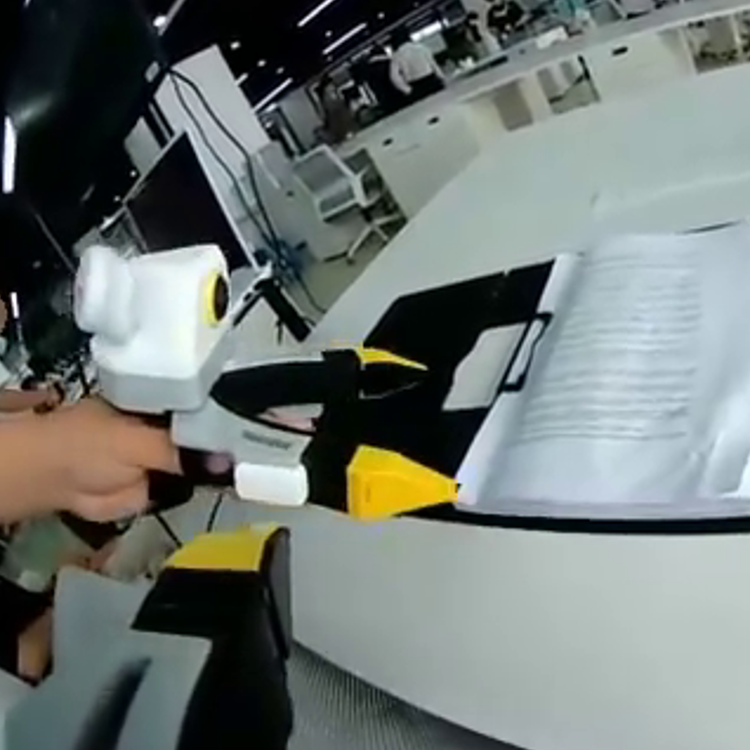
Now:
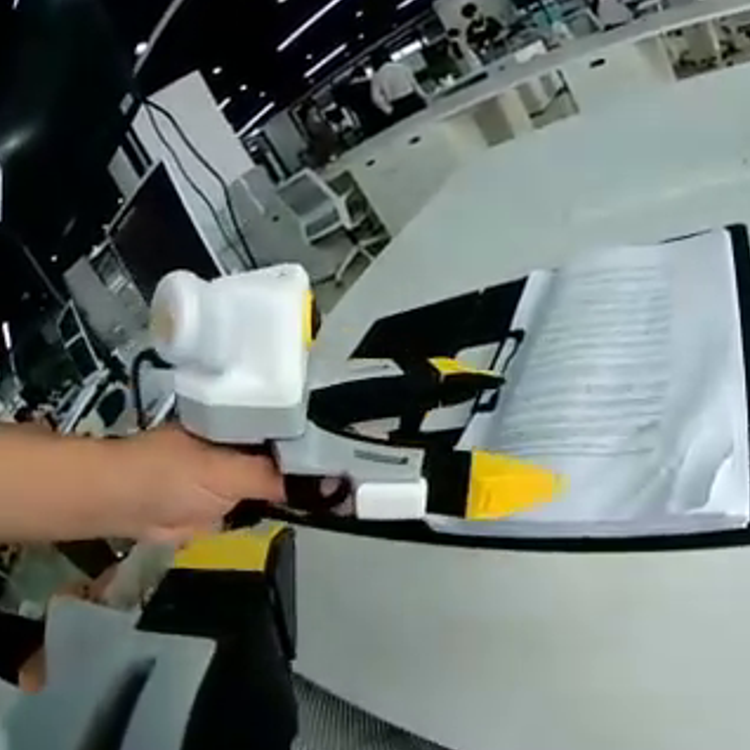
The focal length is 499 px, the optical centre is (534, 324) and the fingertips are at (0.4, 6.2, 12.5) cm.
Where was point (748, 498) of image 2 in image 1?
out of view
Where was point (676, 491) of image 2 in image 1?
[706, 476]
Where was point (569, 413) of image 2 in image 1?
[598, 396]
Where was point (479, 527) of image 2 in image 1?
[508, 507]
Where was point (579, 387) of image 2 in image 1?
[607, 371]
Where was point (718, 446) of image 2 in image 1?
[748, 434]
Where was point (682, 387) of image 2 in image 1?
[711, 375]
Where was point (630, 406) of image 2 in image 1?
[660, 391]
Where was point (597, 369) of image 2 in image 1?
[626, 353]
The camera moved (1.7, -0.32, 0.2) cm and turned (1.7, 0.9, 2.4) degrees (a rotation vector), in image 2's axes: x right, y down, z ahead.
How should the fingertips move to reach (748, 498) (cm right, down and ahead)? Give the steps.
In image 1: out of view, so can't triangulate
Depth ~ 23.3 cm
Right of the camera ~ 11.2 cm
Down from the camera ~ 9.1 cm
Offset = (right, down, depth) - fingertips = (11.2, 9.1, 23.3) - (0.4, 6.2, 12.5) = (10.8, 2.9, 10.8) cm
Between the fingers? no
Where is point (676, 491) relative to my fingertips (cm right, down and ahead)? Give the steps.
In image 1: (706, 476)
Lens distortion: too large to triangulate
Depth ~ 25.1 cm
Right of the camera ~ 7.6 cm
Down from the camera ~ 9.0 cm
Offset = (right, down, depth) - fingertips = (7.6, 9.0, 25.1) - (0.4, 6.2, 12.5) = (7.2, 2.8, 12.6) cm
Between the fingers? no
